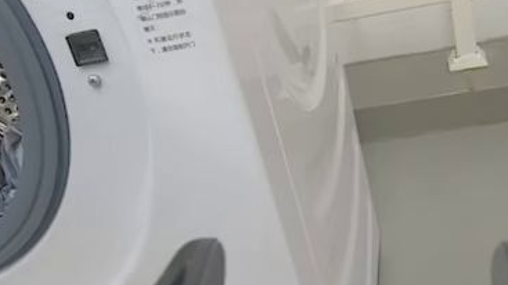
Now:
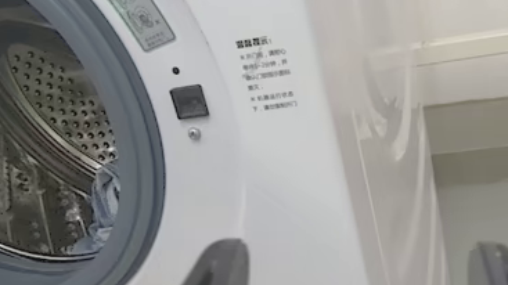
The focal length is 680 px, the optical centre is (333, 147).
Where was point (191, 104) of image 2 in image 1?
[89, 50]
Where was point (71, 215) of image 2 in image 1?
out of view
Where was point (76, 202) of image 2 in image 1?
out of view
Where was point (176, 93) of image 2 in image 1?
[72, 39]
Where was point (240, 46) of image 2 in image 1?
out of view
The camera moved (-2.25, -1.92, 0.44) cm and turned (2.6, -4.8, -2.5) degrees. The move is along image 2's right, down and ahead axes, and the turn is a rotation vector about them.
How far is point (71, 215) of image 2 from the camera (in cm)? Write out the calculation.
Same point in image 1: out of view, so can't triangulate
Depth ≈ 71.4 cm
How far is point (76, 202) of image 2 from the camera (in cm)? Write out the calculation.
Same point in image 1: out of view, so can't triangulate
Depth ≈ 73.0 cm
